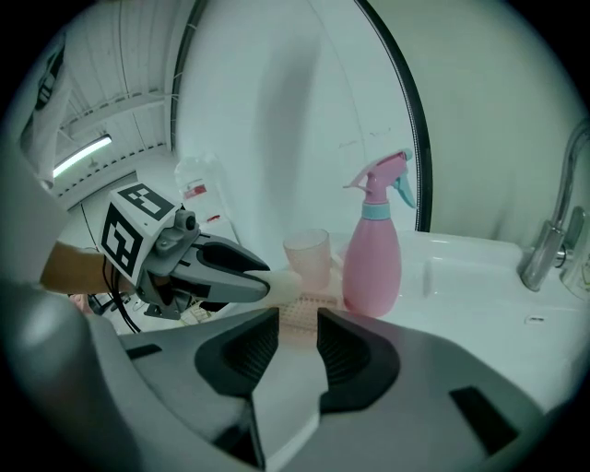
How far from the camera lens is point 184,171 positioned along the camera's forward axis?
78.1cm

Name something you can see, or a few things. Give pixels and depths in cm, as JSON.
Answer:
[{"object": "pink dish", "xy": [310, 312], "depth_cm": 19.4}]

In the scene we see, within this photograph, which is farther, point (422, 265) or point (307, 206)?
point (307, 206)

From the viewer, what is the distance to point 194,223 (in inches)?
5.74

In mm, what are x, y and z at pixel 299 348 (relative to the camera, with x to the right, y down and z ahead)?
(4, 147, 159)

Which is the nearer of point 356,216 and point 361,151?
point 361,151

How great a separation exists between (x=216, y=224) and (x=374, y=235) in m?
1.087

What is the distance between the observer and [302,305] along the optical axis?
0.204 meters

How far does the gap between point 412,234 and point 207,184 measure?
117.4 centimetres

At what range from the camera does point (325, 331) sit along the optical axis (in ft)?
0.280

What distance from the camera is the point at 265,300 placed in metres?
0.160

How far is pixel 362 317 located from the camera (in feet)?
0.245

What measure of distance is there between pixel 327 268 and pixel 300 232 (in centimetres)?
8.2

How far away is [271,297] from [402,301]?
7.84 inches

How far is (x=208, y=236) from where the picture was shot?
0.175 m

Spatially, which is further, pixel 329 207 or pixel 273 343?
pixel 329 207

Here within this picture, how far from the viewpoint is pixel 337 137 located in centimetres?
26.2

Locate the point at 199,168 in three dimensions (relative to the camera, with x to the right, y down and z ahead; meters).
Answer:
(-0.693, -0.506, 0.823)
